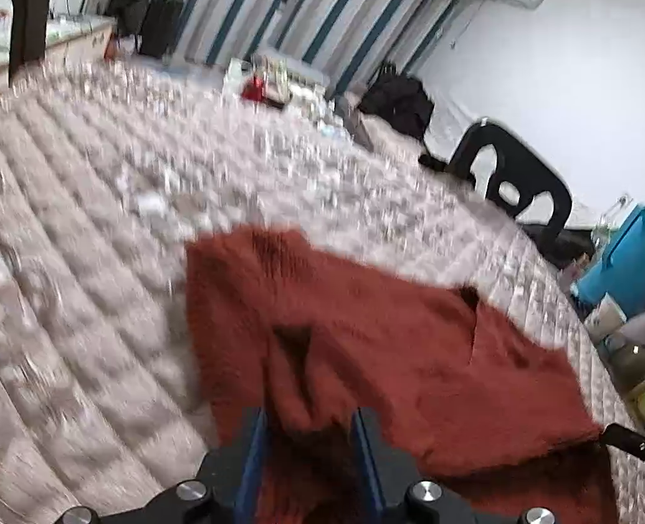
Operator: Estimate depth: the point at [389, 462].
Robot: 8.5 cm
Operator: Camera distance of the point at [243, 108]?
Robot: 48.7 cm
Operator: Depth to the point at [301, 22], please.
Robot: 355.3 cm
